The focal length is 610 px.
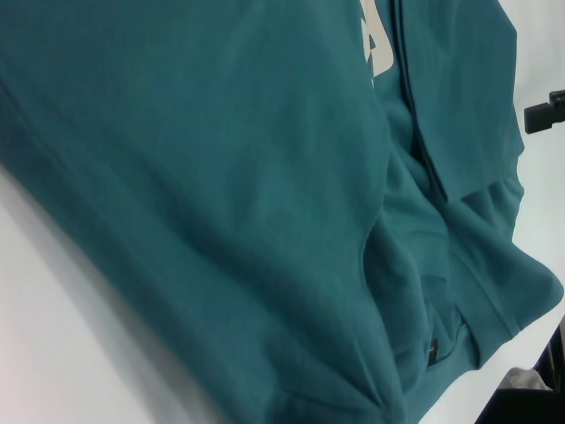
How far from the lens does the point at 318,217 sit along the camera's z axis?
8.51 inches

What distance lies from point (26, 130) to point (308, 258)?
0.330 ft

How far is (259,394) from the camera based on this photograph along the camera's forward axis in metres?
0.200

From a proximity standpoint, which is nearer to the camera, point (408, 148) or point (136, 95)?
point (136, 95)

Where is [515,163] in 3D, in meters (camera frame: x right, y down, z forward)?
(0.157, -0.033, 0.418)

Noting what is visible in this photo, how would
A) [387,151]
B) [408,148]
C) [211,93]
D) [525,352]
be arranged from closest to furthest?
[211,93] < [387,151] < [408,148] < [525,352]

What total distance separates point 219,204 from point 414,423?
0.169 m

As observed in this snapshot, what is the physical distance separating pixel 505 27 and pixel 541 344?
24.6 cm

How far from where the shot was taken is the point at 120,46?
0.555 ft

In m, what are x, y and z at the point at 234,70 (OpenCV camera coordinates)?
(-0.015, -0.046, 0.196)

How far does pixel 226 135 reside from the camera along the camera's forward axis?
19.3 cm

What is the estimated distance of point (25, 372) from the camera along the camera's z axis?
0.155m

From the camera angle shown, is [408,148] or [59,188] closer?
[59,188]

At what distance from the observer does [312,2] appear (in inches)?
8.58

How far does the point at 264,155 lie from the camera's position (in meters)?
0.202

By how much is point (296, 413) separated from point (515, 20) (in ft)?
1.283

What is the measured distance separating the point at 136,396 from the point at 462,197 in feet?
0.717

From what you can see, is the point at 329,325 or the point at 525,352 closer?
the point at 329,325

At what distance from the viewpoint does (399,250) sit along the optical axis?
0.819 feet

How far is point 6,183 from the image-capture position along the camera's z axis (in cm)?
15.4

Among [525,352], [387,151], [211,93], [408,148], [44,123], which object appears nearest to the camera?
[44,123]

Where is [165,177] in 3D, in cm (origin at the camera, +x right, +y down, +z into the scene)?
(-3.4, -1.0, 17.8)
